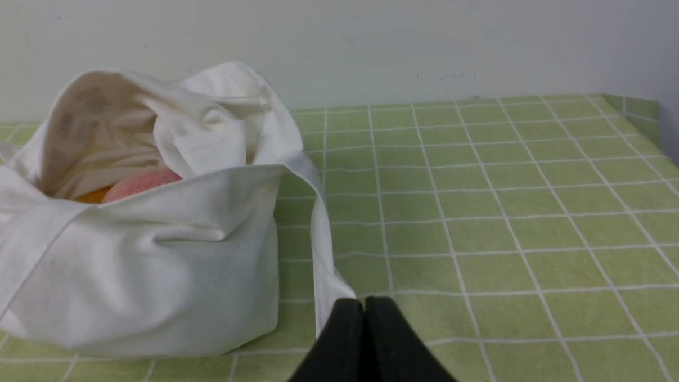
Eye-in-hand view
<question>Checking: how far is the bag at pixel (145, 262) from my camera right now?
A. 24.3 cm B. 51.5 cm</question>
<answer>A. 24.3 cm</answer>
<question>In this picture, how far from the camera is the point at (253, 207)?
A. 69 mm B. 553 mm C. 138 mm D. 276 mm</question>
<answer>D. 276 mm</answer>
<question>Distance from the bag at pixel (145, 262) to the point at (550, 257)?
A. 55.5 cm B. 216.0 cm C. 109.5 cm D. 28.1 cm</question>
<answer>D. 28.1 cm</answer>
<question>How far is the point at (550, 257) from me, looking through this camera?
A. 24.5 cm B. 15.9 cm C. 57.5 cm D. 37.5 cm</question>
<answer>D. 37.5 cm</answer>
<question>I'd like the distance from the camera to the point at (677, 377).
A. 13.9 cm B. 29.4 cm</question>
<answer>B. 29.4 cm</answer>
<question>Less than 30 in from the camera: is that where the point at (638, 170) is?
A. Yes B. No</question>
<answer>A. Yes</answer>
